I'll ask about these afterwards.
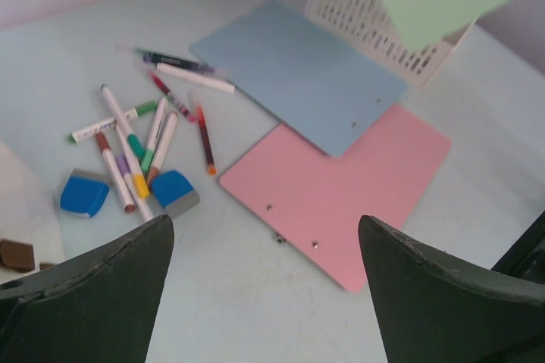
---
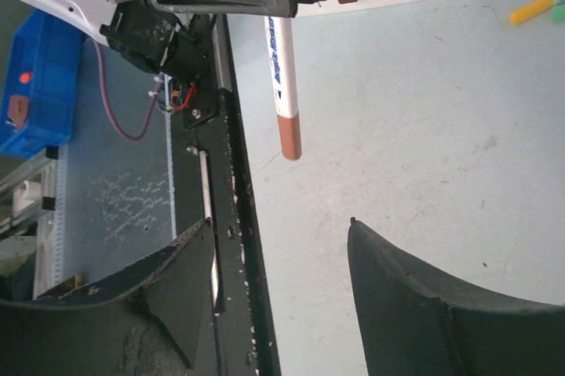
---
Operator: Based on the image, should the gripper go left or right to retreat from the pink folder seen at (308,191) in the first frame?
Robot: left
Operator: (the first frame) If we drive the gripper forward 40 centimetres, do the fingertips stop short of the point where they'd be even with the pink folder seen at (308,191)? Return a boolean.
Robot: False
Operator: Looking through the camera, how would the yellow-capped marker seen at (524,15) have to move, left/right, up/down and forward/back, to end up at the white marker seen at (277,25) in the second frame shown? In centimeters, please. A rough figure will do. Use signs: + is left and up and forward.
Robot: 22, -8, -14
